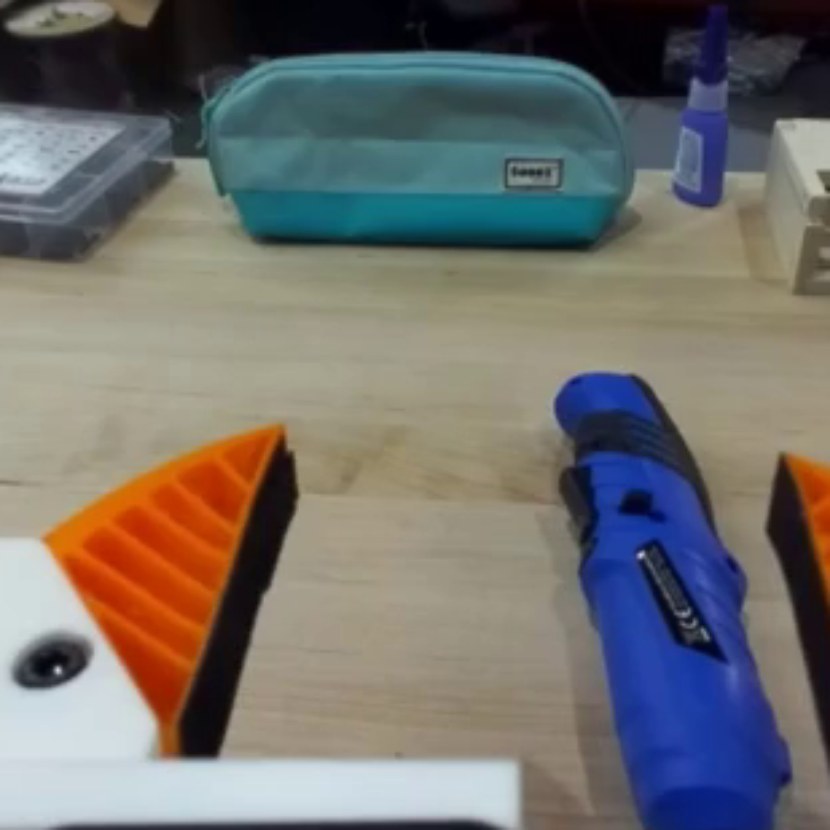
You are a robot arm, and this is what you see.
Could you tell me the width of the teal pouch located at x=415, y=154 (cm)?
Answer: I'd put it at 10.5 centimetres.
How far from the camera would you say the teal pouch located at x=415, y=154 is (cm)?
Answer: Maybe 55.7 centimetres.
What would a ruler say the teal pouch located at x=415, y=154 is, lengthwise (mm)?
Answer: Around 241 millimetres, longest side.
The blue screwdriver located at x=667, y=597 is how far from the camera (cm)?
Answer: Roughly 31.1 centimetres from the viewpoint.
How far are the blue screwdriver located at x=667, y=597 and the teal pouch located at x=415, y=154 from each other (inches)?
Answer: Straight line: 13.1 inches.
